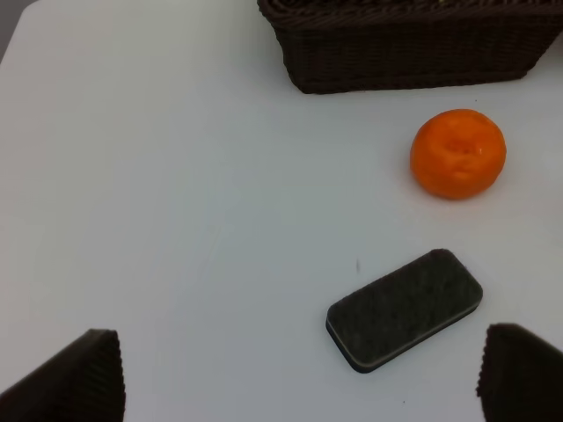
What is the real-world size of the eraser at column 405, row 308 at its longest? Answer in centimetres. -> That's around 11.4 centimetres.
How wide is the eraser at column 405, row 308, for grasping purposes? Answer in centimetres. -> Roughly 5.2 centimetres.
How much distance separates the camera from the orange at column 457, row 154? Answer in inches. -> The depth is 16.5 inches.
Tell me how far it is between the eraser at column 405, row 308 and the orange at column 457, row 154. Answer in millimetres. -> They're about 131 millimetres apart.
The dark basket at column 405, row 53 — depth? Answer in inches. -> Around 18.9 inches.
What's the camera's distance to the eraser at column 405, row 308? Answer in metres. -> About 0.379 metres from the camera.
